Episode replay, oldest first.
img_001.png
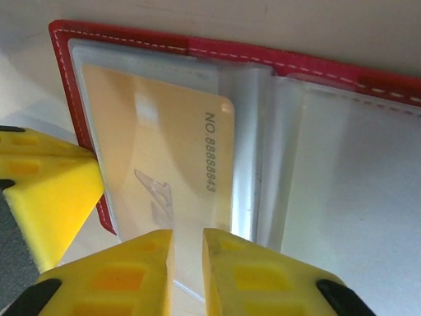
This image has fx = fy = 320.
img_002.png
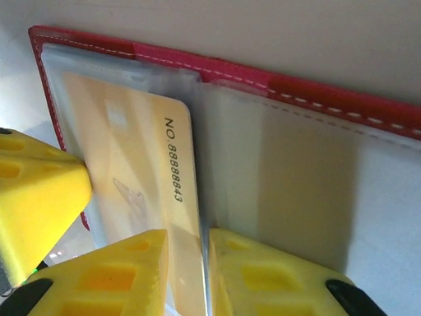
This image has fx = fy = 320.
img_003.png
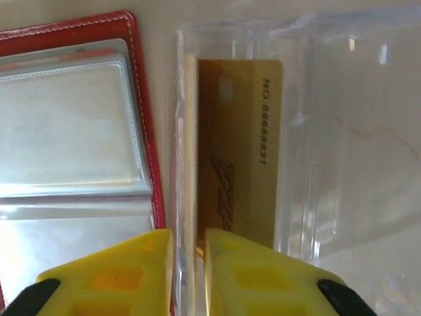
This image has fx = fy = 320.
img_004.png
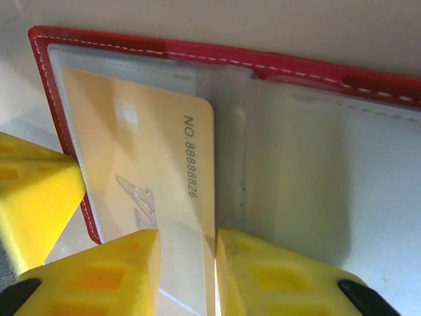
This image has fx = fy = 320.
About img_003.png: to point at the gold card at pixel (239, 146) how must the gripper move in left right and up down 0.016 meters to the right; 0.022 meters up.
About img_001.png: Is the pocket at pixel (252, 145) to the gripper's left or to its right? Right.
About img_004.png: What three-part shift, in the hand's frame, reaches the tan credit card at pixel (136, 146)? 0.015 meters to the left; 0.026 meters up; 0.012 meters forward.
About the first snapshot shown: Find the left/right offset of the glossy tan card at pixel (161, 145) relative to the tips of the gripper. 0.008 meters to the left.
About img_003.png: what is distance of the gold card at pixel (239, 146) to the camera 0.101 meters.
